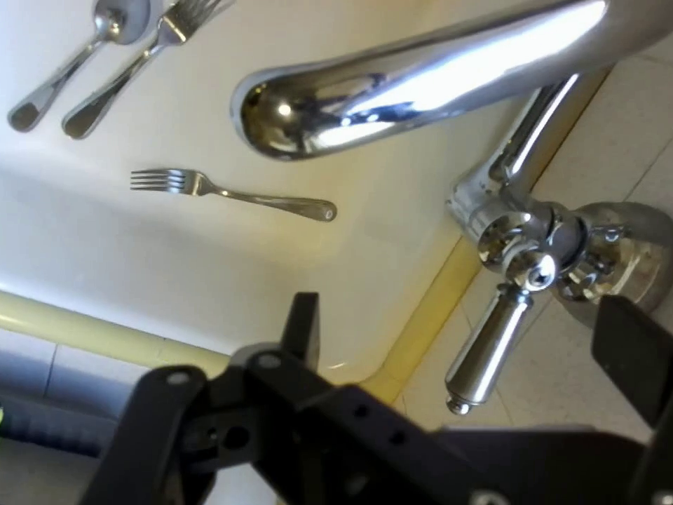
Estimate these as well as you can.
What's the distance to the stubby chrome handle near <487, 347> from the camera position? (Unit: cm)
19.9
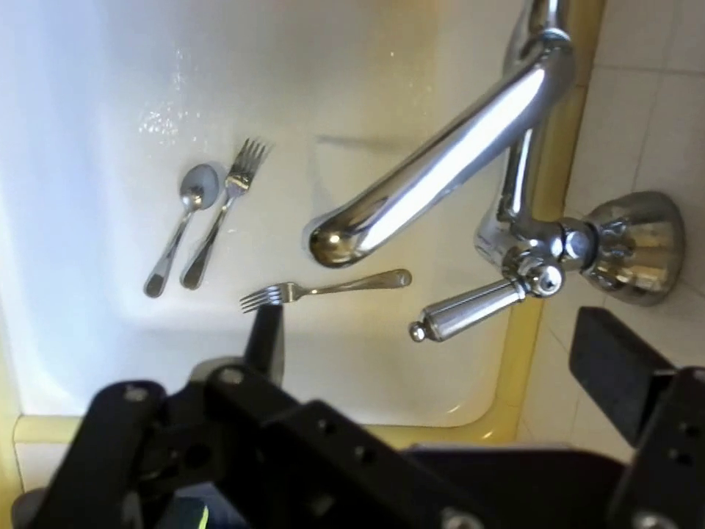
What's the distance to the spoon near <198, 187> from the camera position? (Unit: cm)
60.7
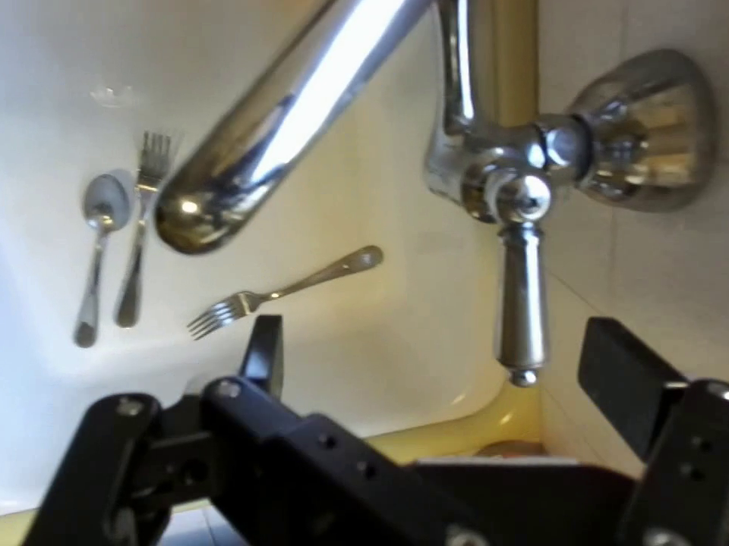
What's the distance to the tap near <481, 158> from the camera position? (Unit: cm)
20.8
